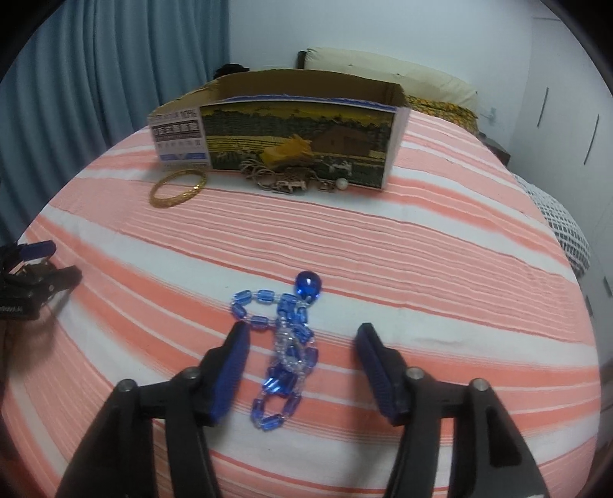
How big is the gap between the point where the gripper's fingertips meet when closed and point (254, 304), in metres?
0.033

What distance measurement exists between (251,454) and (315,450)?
0.030 m

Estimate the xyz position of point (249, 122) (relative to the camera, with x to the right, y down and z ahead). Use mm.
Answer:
(-50, -134, 188)

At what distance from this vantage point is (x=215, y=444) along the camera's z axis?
0.084 metres

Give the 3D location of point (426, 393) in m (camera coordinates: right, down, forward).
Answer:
(0.042, 0.043, 0.062)

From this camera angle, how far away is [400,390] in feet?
0.225

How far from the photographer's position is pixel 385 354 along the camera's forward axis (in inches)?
3.47

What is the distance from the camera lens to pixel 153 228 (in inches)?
7.17

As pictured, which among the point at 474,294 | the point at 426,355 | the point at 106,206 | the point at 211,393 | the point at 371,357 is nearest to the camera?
the point at 211,393

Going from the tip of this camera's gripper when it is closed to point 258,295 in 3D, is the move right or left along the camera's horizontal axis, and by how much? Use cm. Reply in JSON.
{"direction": "left", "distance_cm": 2.8}

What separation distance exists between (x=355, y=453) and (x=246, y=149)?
0.843 ft

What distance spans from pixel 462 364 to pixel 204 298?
166mm

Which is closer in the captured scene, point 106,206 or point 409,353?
point 409,353

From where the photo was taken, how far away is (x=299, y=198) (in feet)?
0.671

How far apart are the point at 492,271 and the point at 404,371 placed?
150 mm

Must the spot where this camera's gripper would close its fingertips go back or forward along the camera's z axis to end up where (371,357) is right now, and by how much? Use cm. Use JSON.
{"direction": "back", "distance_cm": 3.6}

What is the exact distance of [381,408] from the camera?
73 millimetres

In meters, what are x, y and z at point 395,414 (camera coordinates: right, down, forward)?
(0.030, 0.049, 0.061)

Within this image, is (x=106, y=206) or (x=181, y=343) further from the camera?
(x=106, y=206)

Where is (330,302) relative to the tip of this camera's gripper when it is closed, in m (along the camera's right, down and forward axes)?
(0.016, -0.014, 0.009)

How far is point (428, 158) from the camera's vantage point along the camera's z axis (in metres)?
0.278

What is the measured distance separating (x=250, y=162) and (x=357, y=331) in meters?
0.194

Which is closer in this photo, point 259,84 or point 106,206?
point 106,206

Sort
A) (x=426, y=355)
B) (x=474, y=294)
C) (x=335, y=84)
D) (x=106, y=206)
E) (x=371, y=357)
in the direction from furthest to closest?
1. (x=335, y=84)
2. (x=106, y=206)
3. (x=474, y=294)
4. (x=426, y=355)
5. (x=371, y=357)

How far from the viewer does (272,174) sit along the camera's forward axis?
22.1cm

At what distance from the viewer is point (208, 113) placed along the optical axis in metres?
0.185

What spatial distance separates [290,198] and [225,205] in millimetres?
59
